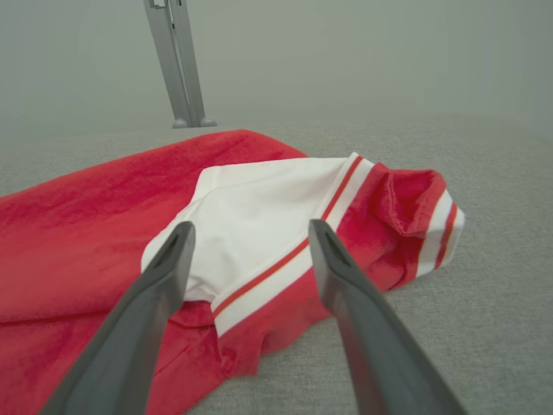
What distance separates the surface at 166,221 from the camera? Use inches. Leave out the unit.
8.6
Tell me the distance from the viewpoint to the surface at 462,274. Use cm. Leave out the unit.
21.5
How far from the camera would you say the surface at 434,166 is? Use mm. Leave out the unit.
310
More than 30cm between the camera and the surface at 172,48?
Yes.
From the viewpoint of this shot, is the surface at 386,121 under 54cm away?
Yes.
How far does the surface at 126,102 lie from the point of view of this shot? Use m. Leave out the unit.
0.621
